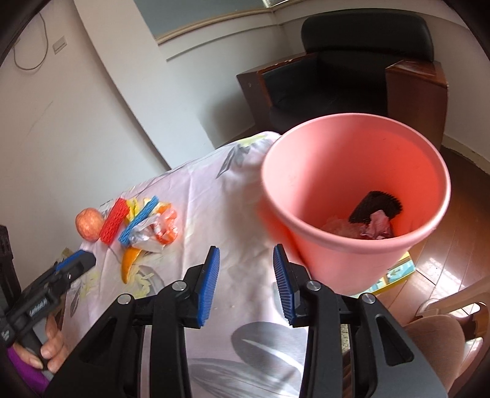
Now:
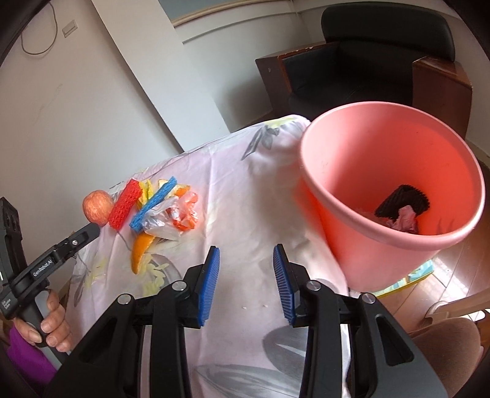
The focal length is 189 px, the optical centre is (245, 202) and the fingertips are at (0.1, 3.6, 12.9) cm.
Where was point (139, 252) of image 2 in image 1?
[128, 263]
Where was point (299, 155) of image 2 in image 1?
[261, 174]
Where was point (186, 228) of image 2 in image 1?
[167, 242]
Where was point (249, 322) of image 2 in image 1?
[220, 321]
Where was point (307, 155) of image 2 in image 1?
[269, 174]
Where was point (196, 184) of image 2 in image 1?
[177, 201]
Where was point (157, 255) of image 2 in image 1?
[143, 266]
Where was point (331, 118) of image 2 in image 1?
[296, 135]
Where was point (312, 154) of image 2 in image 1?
[276, 171]
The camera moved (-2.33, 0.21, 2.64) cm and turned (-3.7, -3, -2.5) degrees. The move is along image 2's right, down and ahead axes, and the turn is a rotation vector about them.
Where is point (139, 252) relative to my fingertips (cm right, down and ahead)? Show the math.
Match in image 1: (128, 263)
Lens distortion: too large to triangulate
Depth ~ 21.3 cm
Right of the camera ~ -14.0 cm
Down from the camera ~ 6.6 cm
Offset = (right, down, depth) - fingertips = (-14.0, 6.6, 21.3) - (0.1, 3.6, 12.9) = (-14.1, 3.0, 8.4) cm
Between the fingers? no
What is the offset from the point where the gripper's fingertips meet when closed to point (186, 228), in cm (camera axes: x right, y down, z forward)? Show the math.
Match in image 1: (167, 242)
Lens distortion: small
Corrected for the turn = (167, 242) rotated by (3.7, 3, 2.5) degrees = (178, 226)
Parallax in x = 178 - 186 = -8 px, too small to triangulate
Depth ~ 21.7 cm
Right of the camera ~ -7.2 cm
Down from the camera ~ 3.2 cm
Offset = (right, down, depth) - fingertips = (-7.2, 3.2, 21.7) - (0.1, 3.6, 12.9) = (-7.3, -0.4, 8.8) cm
Between the fingers? no
